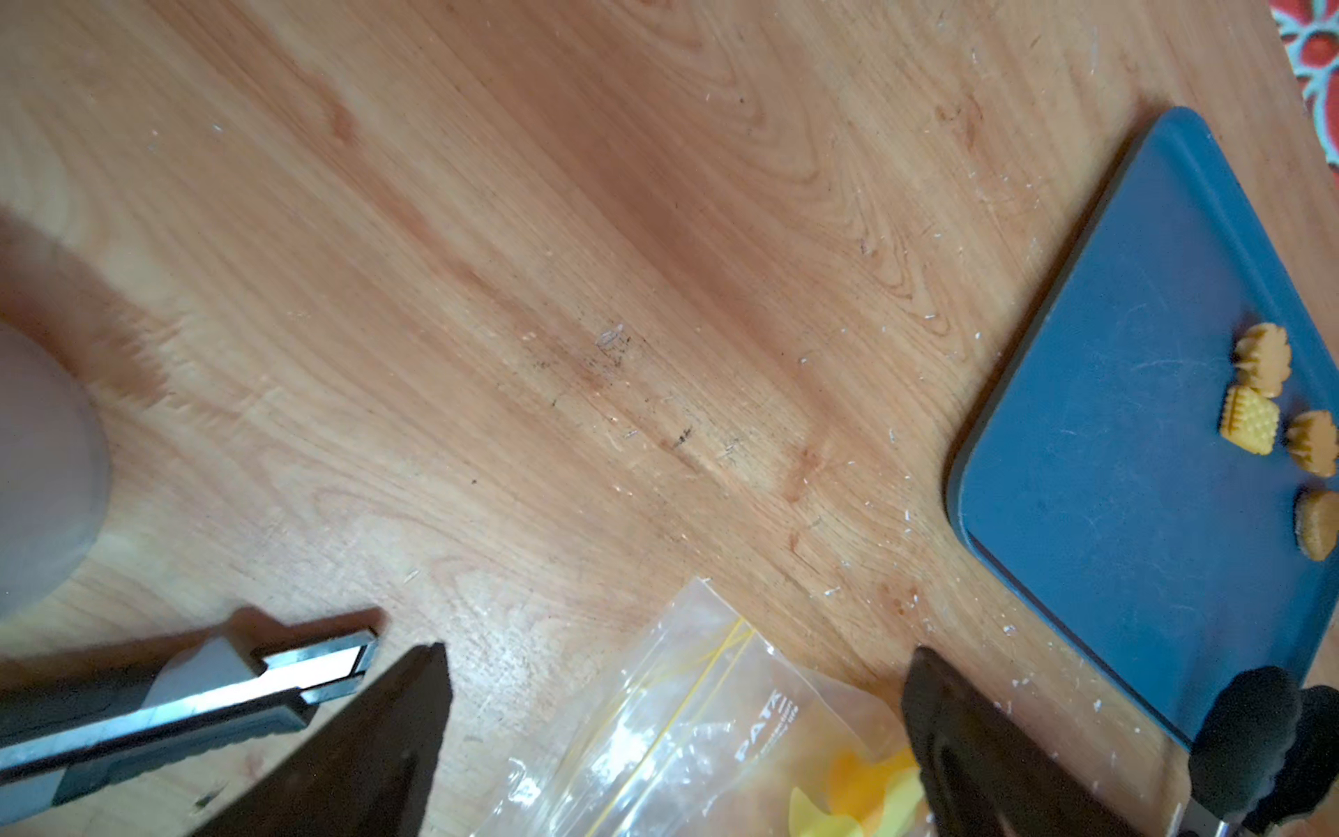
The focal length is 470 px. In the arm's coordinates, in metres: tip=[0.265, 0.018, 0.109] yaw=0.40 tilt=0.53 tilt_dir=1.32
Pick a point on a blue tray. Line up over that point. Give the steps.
Blue tray: pixel (1127, 518)
Where the gripper would land: (596, 528)
Gap right in the image: about 0.314 m
Gap up in the image: about -0.025 m (measured parallel to the ground, though from here the point appears above the landing spot)
Image right, in the arm's axes = (cos(yaw), sin(yaw)) = (cos(0.40), sin(0.40)) = (0.921, 0.389)
Image up, in the arm's axes = (-sin(yaw), cos(yaw)) = (-0.389, 0.921)
Move = gap right * image right + gap up * image up = 0.314 * (0.921, 0.389) + (-0.025) * (-0.389, 0.921) = (0.299, 0.099) m
Target = tip + move = (0.265, 0.018) + (0.299, 0.099) = (0.564, 0.117) m
Length of the move = sqrt(0.299^2 + 0.099^2) = 0.315 m
Lined up to begin with (within 0.02 m)? 0.315 >= 0.02, so no
